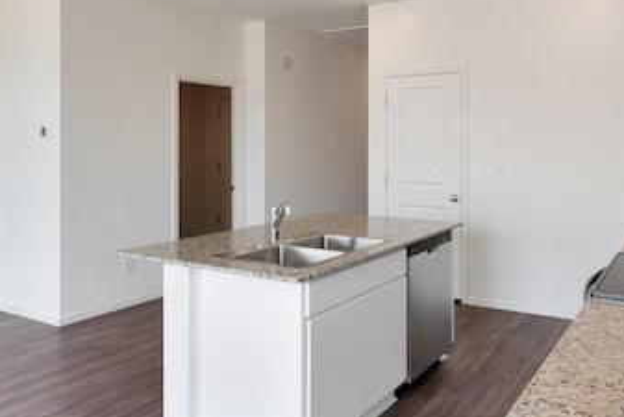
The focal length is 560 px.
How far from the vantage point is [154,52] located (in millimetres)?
5200

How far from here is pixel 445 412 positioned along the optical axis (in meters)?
3.01

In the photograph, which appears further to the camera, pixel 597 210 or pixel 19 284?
pixel 19 284

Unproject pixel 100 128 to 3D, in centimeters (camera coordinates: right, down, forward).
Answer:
(-169, -68, 488)

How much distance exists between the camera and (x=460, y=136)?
4.69 metres

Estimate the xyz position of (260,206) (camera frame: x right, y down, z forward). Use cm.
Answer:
(-50, -4, 602)

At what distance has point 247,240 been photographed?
3057 millimetres

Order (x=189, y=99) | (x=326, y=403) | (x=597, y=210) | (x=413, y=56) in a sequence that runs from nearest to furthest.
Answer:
(x=326, y=403) < (x=597, y=210) < (x=413, y=56) < (x=189, y=99)

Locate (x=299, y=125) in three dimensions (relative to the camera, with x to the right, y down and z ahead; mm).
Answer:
(-121, -952, 6349)

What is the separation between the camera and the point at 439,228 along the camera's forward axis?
11.0ft

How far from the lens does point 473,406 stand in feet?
9.99

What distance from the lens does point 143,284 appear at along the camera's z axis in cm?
539

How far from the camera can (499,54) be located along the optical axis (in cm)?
438

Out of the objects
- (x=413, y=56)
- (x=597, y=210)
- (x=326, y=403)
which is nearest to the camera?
(x=326, y=403)

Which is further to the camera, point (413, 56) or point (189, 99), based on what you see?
point (189, 99)

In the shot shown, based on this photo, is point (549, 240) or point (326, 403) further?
point (549, 240)

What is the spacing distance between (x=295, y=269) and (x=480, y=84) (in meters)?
2.91

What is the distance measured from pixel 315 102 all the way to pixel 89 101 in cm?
256

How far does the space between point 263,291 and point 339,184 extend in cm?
460

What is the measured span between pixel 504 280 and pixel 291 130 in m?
2.87

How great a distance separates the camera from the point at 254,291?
2480 millimetres

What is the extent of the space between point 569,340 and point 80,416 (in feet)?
8.73

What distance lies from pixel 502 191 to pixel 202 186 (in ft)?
14.3
